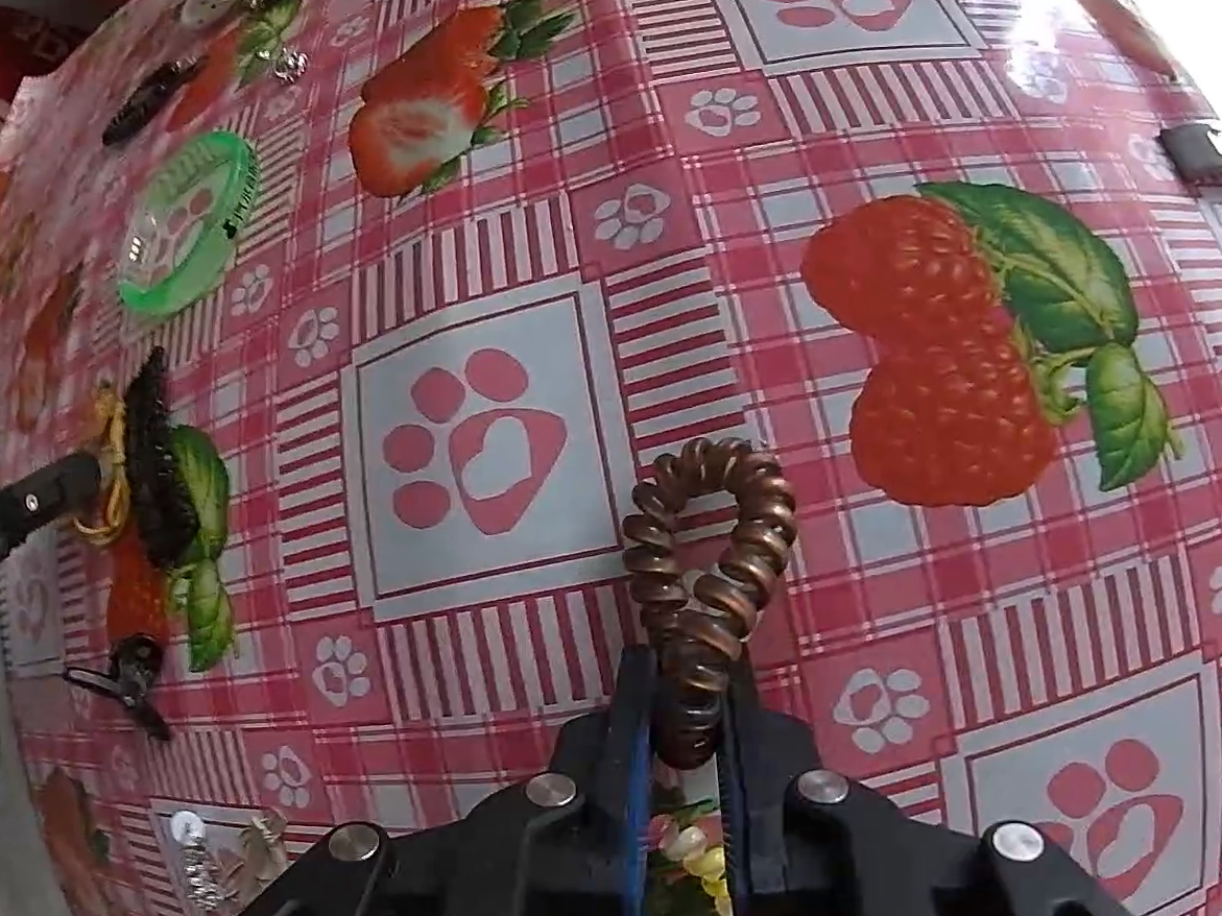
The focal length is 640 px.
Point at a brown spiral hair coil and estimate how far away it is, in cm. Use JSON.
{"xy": [698, 647], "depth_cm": 10.9}
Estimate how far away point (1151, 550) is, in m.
0.12
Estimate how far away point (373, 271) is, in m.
0.16
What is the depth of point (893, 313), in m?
0.13
